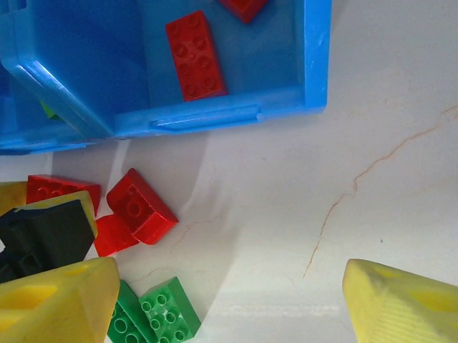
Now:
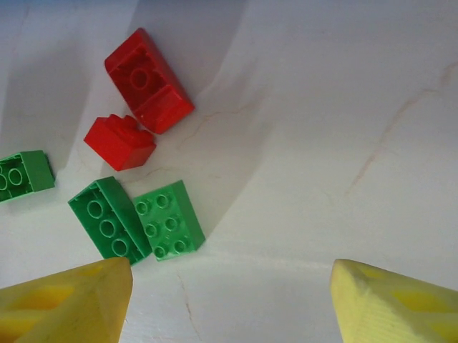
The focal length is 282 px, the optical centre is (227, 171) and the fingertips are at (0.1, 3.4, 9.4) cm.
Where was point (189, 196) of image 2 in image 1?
[184, 288]
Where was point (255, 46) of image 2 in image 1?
[217, 172]
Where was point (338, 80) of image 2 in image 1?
[281, 192]
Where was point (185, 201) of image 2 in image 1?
[180, 293]
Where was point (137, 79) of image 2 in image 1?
[132, 210]
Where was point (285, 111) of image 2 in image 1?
[246, 217]
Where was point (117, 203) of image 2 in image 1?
[126, 303]
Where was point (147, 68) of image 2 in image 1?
[139, 201]
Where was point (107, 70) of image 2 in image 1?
[109, 204]
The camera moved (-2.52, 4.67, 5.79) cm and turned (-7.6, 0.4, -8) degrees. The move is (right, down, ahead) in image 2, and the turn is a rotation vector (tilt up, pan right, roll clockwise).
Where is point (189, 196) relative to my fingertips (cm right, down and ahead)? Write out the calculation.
Same point in image 1: (184, 288)
Lens distortion: small
Corrected for the turn = (184, 288) rotated by (7.6, -0.4, 8) degrees = (171, 240)
Shift in y = 240 − 196 = 44 px
Pixels from centre = 240 − 171 = 69 px
Depth = (focal length × move down − pixels from centre × move ahead) ÷ shift = (282 × 4.67 − 69 × 5.79) ÷ 44 = (1316.94 − 399.51) ÷ 44 = 917.43 ÷ 44 = 20.9 cm
Right of the camera = (x − centre x) × depth ÷ focal length = (189 − 227) × 20.9 ÷ 282 = -2.8 cm
Down from the camera = (y − centre y) × depth ÷ focal length = (196 − 171) × 20.9 ÷ 282 = 1.9 cm
Offset = (right, down, depth) − fingertips = (-2.8, 1.9, 20.9) − (0.1, 3.4, 9.4) = (-2.9, -1.5, 11.5) cm
Between the fingers? no
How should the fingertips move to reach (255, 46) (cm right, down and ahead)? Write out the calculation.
Same point in image 1: (217, 172)
Lens distortion: small
Corrected for the turn = (217, 172) rotated by (7.6, -0.4, 8) degrees = (218, 133)
Shift in y = 133 − 46 = 87 px
Pixels from centre = 133 − 171 = -38 px
Depth = (focal length × move down − pixels from centre × move ahead) ÷ shift = (282 × 4.67 − (-38) × 5.79) ÷ 87 = (1316.94 − (-220.02)) ÷ 87 = 1536.96 ÷ 87 = 17.7 cm
Right of the camera = (x − centre x) × depth ÷ focal length = (255 − 227) × 17.7 ÷ 282 = 1.8 cm
Down from the camera = (y − centre y) × depth ÷ focal length = (46 − 171) × 17.7 ÷ 282 = -7.8 cm
Offset = (right, down, depth) − fingertips = (1.8, -7.8, 17.7) − (0.1, 3.4, 9.4) = (1.7, -11.2, 8.3) cm
Between the fingers? no
